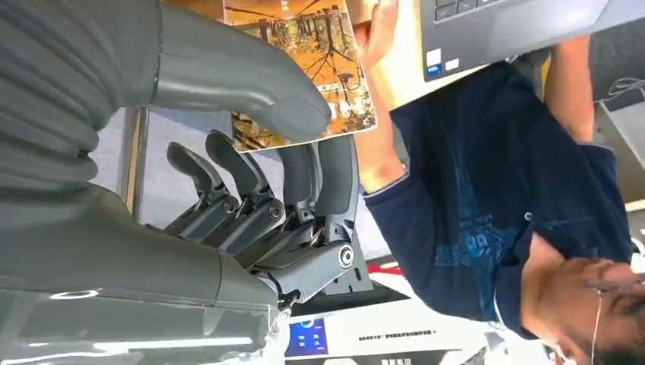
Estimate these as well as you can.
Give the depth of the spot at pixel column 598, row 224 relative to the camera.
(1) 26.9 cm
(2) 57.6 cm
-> 2
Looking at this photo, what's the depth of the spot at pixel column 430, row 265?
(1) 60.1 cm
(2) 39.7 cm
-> 1
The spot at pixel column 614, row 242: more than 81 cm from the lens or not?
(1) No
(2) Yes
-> 1
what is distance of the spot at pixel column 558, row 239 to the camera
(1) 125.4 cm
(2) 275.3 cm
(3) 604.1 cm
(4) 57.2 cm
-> 4
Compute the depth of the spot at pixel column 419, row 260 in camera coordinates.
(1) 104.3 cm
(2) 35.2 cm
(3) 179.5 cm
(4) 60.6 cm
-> 4
